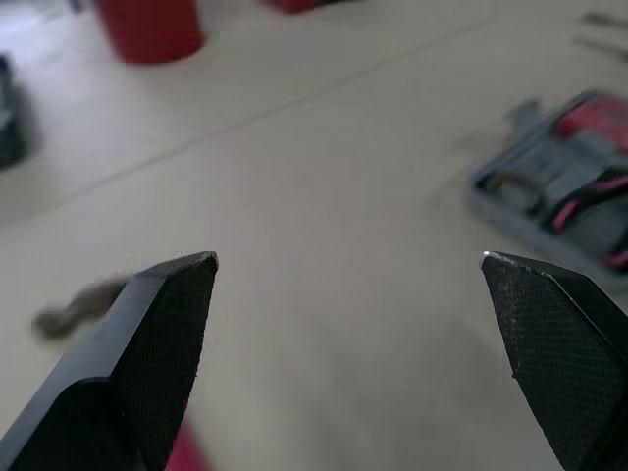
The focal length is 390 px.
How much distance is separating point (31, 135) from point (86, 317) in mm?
250

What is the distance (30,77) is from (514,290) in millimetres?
562

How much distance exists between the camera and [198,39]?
1.545ft

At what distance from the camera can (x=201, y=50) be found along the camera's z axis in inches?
18.94

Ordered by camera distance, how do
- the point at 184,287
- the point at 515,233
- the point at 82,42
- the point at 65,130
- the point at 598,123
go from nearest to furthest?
the point at 184,287 < the point at 515,233 < the point at 598,123 < the point at 65,130 < the point at 82,42

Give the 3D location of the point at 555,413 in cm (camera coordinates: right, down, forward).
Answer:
(4.5, 3.4, 7.1)

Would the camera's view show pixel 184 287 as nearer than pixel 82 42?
Yes

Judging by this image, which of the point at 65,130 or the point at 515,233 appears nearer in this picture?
the point at 515,233

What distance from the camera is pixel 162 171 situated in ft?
1.055

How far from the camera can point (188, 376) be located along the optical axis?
0.079 metres

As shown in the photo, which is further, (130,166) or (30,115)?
(30,115)

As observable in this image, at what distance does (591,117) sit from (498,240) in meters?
0.164

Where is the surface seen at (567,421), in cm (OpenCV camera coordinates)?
(4.5, 3.4, 6.8)

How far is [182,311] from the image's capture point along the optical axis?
7.7 centimetres

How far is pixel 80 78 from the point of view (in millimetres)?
444

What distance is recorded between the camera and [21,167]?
0.333 meters

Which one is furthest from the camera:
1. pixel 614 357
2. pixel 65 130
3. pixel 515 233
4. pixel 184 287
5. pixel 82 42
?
pixel 82 42

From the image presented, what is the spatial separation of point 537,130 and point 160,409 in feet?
1.130

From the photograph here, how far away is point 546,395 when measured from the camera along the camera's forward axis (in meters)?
0.074

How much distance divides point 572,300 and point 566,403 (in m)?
0.019

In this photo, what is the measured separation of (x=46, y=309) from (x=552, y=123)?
0.399 meters

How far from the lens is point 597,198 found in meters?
0.265

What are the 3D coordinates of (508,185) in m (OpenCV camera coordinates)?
(0.143, -0.035, 0.282)
